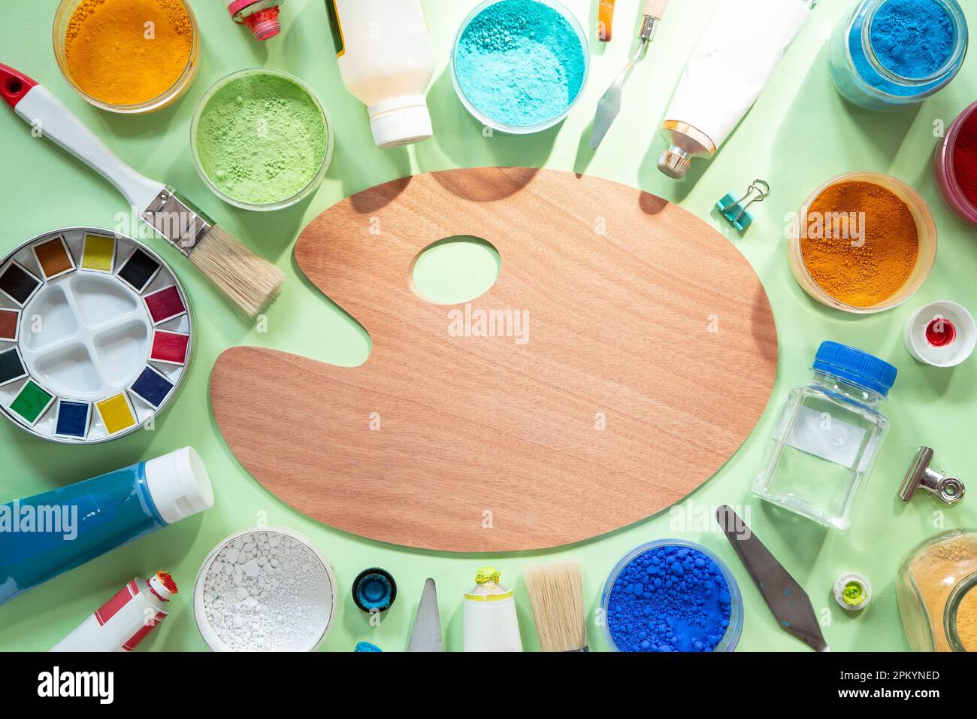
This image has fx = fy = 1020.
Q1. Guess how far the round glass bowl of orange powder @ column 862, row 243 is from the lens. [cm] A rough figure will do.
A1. 54 cm

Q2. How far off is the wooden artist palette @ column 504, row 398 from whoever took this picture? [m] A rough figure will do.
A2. 0.54 m

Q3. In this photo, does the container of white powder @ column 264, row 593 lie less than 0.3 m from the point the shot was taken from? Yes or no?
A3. No

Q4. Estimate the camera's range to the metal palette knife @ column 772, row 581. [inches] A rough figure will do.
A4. 21 in

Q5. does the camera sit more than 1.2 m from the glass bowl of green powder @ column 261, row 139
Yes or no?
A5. No

